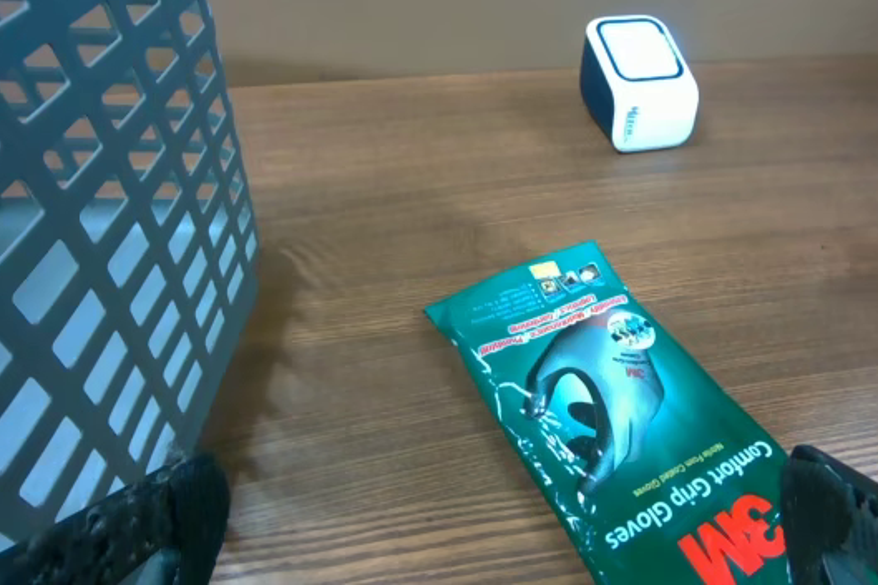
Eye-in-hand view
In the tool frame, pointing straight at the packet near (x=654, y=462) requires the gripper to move down.
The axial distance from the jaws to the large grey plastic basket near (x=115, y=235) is 11cm.
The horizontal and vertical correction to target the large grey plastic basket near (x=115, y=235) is 14cm to the left and 0cm up.
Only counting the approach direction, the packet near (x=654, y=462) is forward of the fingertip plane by 15cm.
